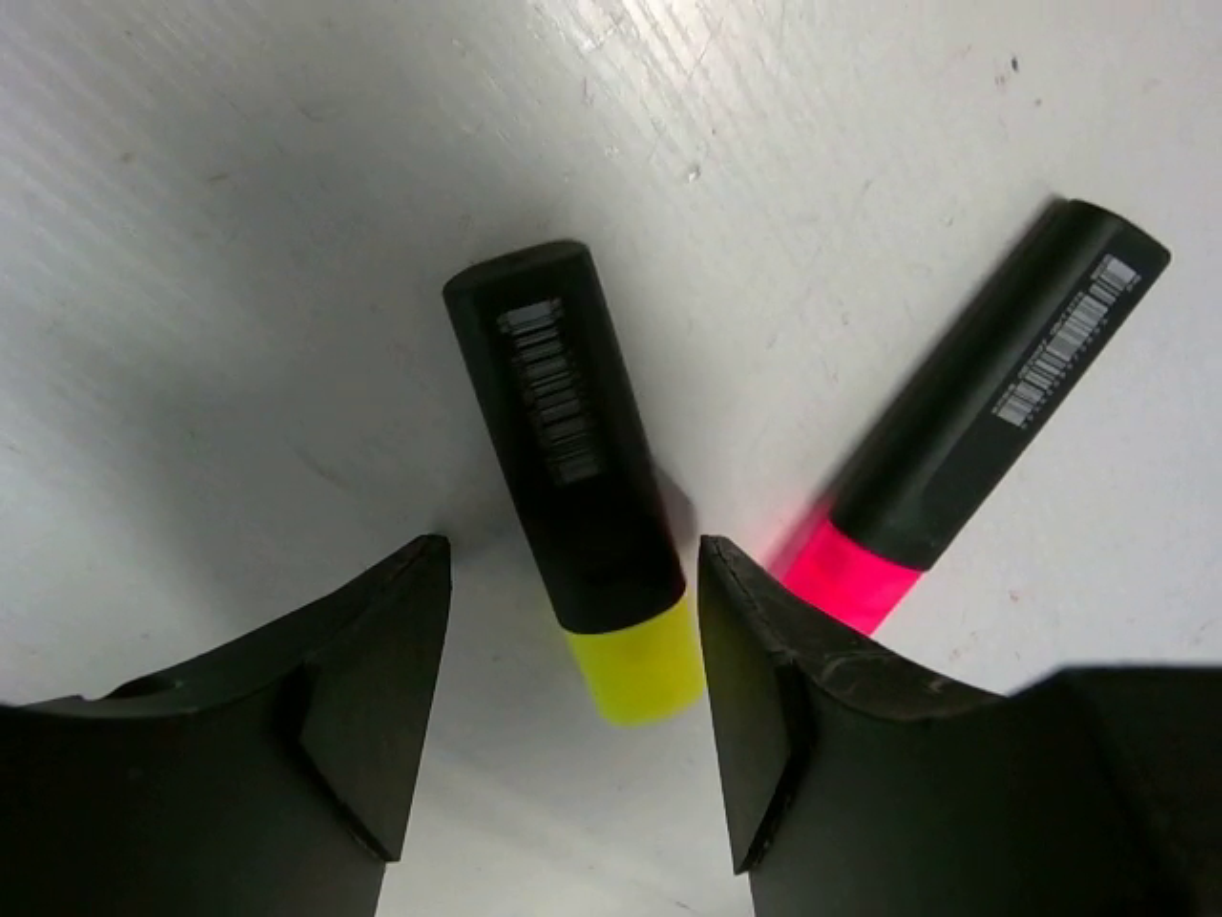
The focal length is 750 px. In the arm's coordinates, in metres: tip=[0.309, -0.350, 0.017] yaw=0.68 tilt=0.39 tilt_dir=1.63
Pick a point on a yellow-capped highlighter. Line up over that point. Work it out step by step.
Yellow-capped highlighter: pixel (573, 459)
Where the gripper would land: (569, 550)
Error right in the image ≈ 0.000 m
Error up in the image ≈ 0.026 m
Image right, in the arm's axes = (cos(yaw), sin(yaw)) = (cos(0.68), sin(0.68)) = (0.778, 0.629)
Image up, in the arm's axes = (-sin(yaw), cos(yaw)) = (-0.629, 0.778)
Move = error right × image right + error up × image up = 0.000 × (0.778, 0.629) + 0.026 × (-0.629, 0.778) = (-0.016, 0.020) m
Goal = tip + move = (0.309, -0.350) + (-0.016, 0.020) = (0.293, -0.330) m
Length of the move = √((-0.016)² + 0.020²) = 0.026 m
Already lined up (within 0.02 m)? 0.026 ≥ 0.02, so no
